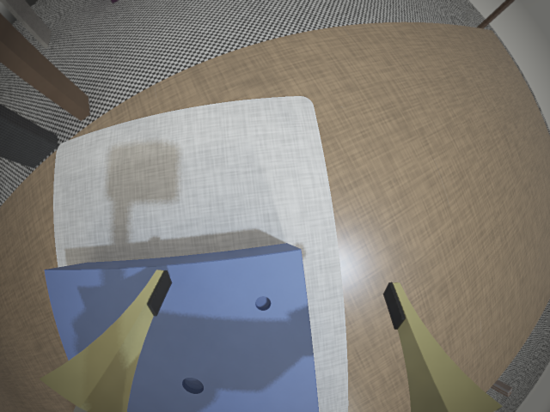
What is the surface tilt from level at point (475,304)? about 0°
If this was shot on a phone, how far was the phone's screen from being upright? about 82°
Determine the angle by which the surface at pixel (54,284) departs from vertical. about 90°
